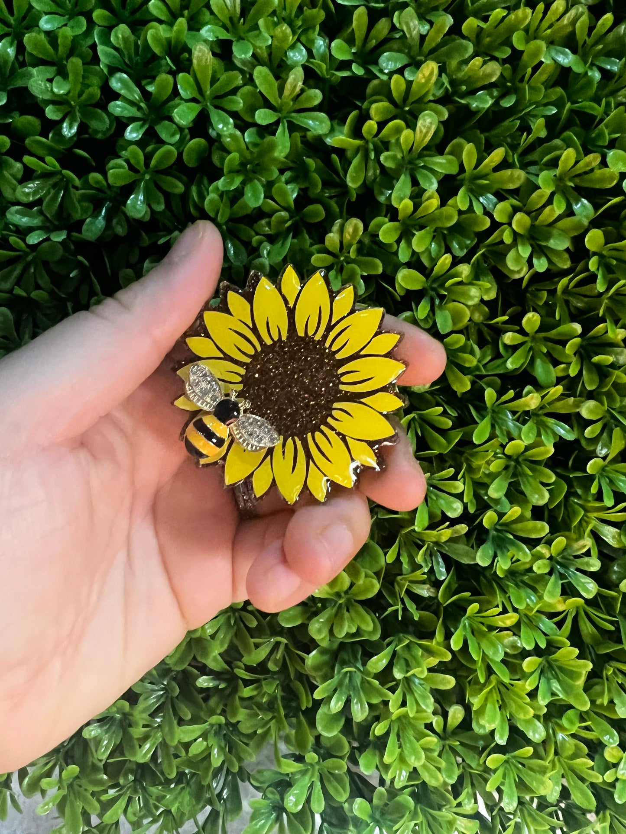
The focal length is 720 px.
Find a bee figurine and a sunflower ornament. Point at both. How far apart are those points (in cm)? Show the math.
Bee figurine: at (221, 420), depth ≈ 18.2 cm
Sunflower ornament: at (288, 386), depth ≈ 19.4 cm
Difference across the image ≈ 1.9 cm
Depth difference = 19.4 - 18.2 = 1.2 cm
Total distance = √(difference across the image² + depth difference²) = √(1.9² + 1.2²) = 2.2 cm
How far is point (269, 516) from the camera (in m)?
0.209
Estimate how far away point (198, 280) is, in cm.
18.1
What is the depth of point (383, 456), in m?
0.195
